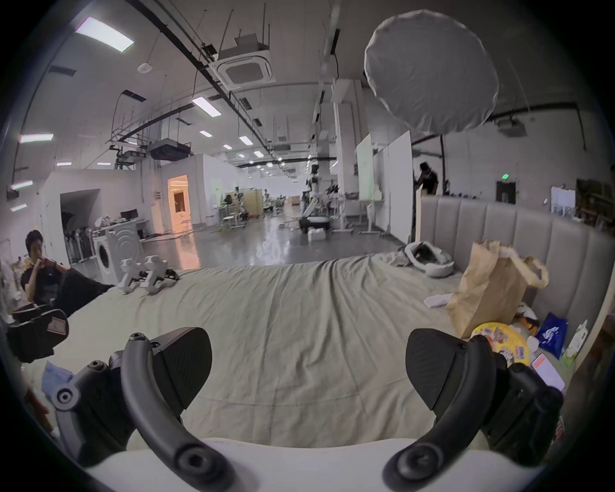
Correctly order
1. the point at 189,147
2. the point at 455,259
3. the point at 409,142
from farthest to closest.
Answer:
the point at 189,147
the point at 409,142
the point at 455,259

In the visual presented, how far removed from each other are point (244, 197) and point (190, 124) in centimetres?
367.4

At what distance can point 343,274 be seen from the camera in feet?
2.675

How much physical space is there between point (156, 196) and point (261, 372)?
25.790 ft

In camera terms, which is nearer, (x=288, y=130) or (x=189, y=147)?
(x=189, y=147)

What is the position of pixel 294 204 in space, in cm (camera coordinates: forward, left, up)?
(673.1, 47.7, 159.4)

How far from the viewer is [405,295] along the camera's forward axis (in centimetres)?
59.1

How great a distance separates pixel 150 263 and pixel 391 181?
3489mm

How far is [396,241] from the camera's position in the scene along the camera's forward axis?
9.935ft

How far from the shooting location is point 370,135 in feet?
10.425

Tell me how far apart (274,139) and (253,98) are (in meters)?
2.017

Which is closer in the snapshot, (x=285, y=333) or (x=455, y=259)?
(x=285, y=333)

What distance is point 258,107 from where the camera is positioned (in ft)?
17.109

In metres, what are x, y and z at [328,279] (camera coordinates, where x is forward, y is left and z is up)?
(0.781, -0.089, -0.143)

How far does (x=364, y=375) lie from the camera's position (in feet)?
1.034

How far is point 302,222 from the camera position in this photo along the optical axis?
4.001 meters

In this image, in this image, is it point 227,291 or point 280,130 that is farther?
point 280,130

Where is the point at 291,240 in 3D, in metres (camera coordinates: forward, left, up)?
(3.695, 0.336, 0.120)

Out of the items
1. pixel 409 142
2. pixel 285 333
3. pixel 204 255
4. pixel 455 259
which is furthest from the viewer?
pixel 204 255

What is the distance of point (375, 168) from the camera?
3.712m

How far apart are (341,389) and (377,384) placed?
2.94 inches

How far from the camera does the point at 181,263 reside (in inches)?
109.97

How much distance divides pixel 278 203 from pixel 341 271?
243.11 inches
